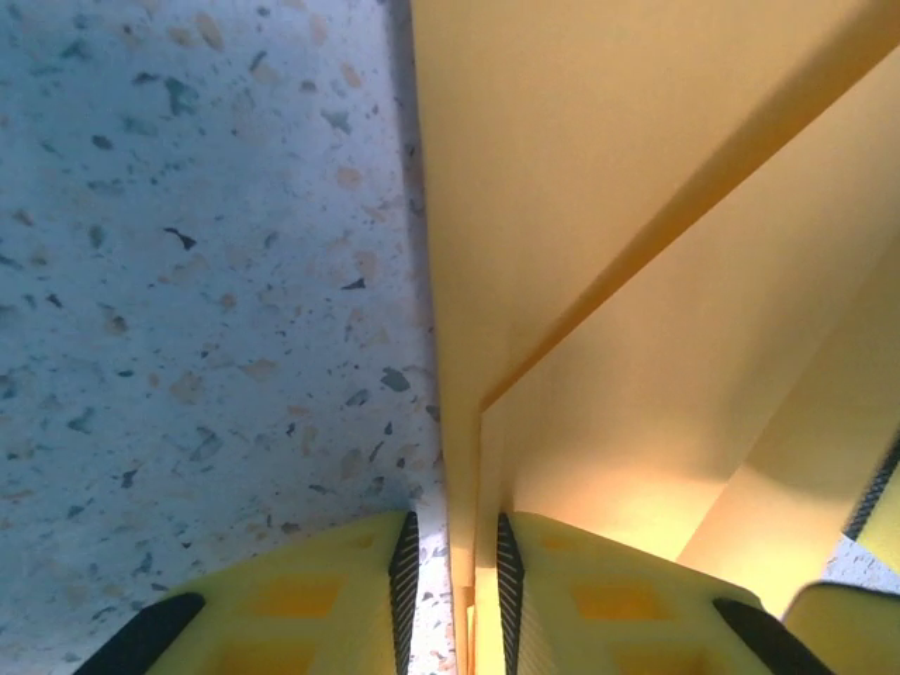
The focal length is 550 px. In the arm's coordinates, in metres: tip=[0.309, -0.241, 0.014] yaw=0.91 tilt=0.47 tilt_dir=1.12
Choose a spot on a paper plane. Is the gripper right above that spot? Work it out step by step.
Paper plane: pixel (633, 211)
Going straight down, the gripper lands at: (454, 533)
Offset right in the picture ≈ 0.025 m
Offset up in the picture ≈ 0.054 m
Picture right, in the arm's axes = (cos(yaw), sin(yaw)) = (cos(0.91), sin(0.91)) = (0.614, 0.790)
Picture up, in the arm's axes = (-sin(yaw), cos(yaw)) = (-0.790, 0.614)
Move = offset right × picture right + offset up × picture up = 0.025 × (0.614, 0.790) + 0.054 × (-0.790, 0.614) = (-0.027, 0.053) m
Target = tip + move = (0.309, -0.241) + (-0.027, 0.053) = (0.282, -0.188) m
Distance to move = √((-0.027)² + 0.053²) = 0.059 m
Lined up (within 0.02 m)? 0.059 ≥ 0.02, so no
